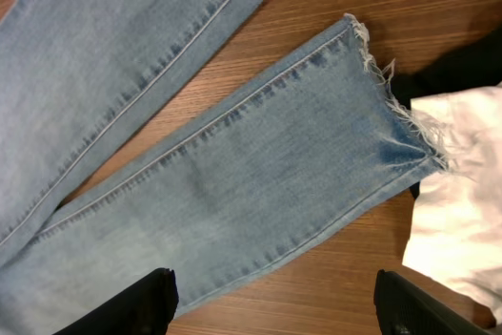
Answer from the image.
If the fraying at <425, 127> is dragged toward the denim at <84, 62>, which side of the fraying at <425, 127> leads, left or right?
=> Left.
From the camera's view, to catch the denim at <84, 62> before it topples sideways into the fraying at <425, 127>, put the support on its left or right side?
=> Right.
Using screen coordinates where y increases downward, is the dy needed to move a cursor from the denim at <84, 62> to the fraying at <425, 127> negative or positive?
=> Positive.
